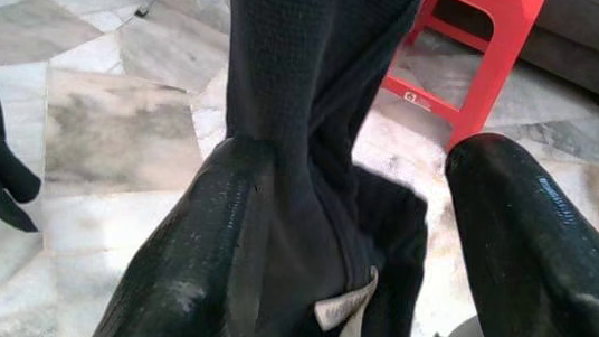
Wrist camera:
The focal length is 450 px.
narrower than 20 inches, the marble located at (x=120, y=130)?
A: Yes
B: No
A: Yes
What's the camera's distance to the marble located at (x=120, y=130)?
A: 98.4 inches
B: 39.9 inches
C: 62.7 inches
D: 25.4 inches
B: 39.9 inches
How far away does the red stool sit from the point where this was shot?
A: 154.1 inches
B: 16.7 inches
C: 73.5 inches
D: 35.0 inches
D: 35.0 inches
